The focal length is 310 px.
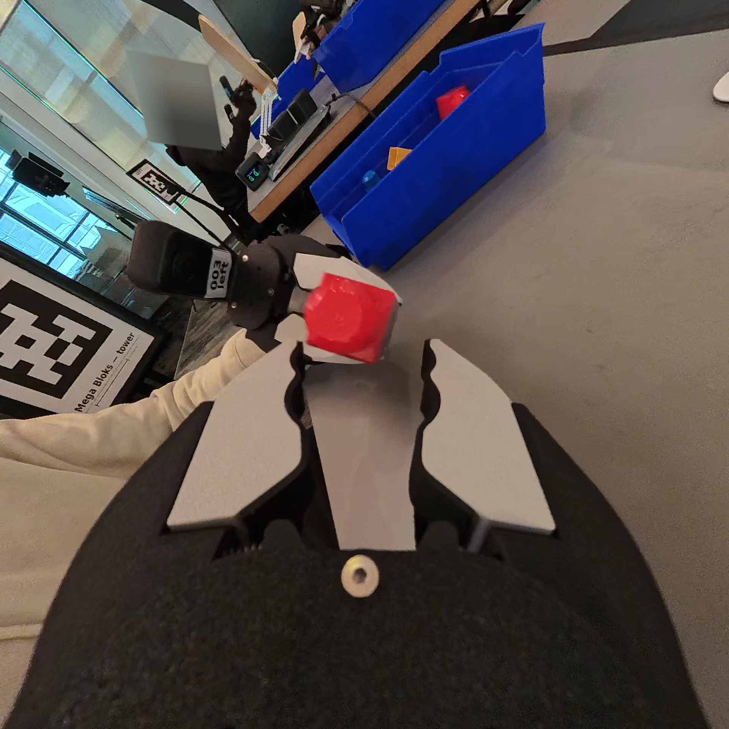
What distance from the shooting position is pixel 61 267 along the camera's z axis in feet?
12.737

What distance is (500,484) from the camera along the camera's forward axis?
0.223 feet

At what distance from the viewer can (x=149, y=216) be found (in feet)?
13.493

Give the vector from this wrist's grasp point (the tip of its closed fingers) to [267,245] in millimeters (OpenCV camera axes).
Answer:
(-79, -88, 107)

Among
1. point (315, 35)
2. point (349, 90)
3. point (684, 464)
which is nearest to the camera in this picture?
point (684, 464)

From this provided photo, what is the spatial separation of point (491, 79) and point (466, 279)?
0.209 metres

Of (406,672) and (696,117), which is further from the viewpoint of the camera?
(696,117)

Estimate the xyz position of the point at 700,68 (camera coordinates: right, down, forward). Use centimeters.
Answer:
(32.5, -28.7, 29.6)

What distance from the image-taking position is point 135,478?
0.068 metres

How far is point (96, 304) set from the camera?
0.588 meters

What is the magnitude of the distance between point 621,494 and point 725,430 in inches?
2.45

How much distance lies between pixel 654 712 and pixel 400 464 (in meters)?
0.237

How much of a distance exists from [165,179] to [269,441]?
9.954 ft

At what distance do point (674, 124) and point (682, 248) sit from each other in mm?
157

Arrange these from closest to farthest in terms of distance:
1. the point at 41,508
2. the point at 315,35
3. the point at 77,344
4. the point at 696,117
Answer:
the point at 696,117, the point at 41,508, the point at 77,344, the point at 315,35

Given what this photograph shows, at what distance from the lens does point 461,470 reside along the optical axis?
0.233ft

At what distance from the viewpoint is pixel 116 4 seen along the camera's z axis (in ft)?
10.276

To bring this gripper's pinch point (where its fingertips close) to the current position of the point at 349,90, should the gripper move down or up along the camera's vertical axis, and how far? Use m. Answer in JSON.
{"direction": "up", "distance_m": 0.663}

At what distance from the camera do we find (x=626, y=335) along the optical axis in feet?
0.713

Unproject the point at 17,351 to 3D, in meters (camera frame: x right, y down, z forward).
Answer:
(-0.568, -0.021, 0.501)

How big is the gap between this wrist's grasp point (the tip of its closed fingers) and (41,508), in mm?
398

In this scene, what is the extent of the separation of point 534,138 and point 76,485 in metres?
0.685

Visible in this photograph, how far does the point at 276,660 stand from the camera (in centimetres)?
4.1

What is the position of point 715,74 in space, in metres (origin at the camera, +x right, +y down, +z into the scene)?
(0.324, -0.268, 0.283)

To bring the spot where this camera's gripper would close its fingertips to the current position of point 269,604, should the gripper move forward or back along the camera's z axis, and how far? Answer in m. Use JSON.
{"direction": "back", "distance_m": 0.098}

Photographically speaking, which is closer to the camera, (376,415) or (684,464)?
(684,464)

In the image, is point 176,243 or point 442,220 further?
point 442,220
